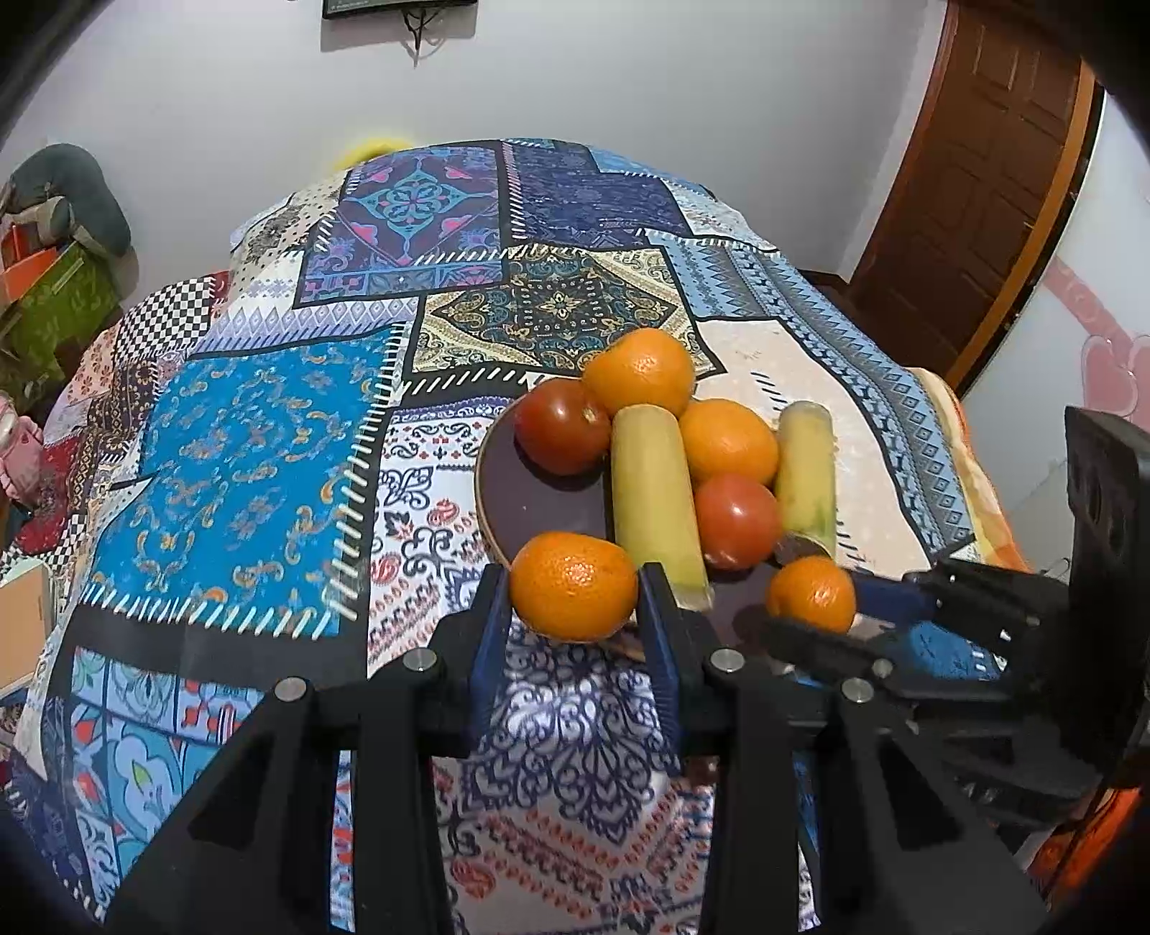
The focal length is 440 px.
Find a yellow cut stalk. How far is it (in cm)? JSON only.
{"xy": [652, 501], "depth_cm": 18.4}
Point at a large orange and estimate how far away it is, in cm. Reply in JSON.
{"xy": [573, 585], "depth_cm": 10.4}
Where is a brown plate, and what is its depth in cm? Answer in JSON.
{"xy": [525, 501], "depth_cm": 21.3}
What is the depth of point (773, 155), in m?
1.268
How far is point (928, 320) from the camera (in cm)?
143.5
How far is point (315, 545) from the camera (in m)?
0.183
